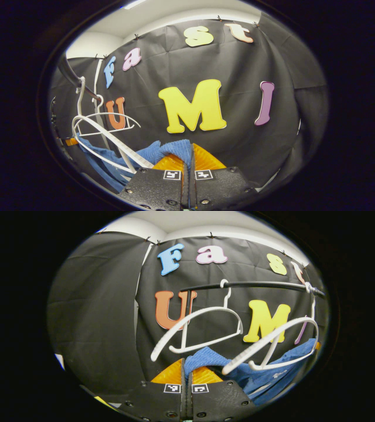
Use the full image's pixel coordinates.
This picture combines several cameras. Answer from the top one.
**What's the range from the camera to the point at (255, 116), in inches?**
Roughly 17.2 inches from the viewpoint.

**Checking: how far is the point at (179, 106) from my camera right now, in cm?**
It's about 53.4 centimeters away.

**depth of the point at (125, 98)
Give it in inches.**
Close to 24.2 inches.

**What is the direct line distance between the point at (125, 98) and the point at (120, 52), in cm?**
Approximately 59.1 centimeters.

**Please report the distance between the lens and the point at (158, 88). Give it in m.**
Close to 0.555 meters.

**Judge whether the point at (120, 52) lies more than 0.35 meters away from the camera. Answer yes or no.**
Yes

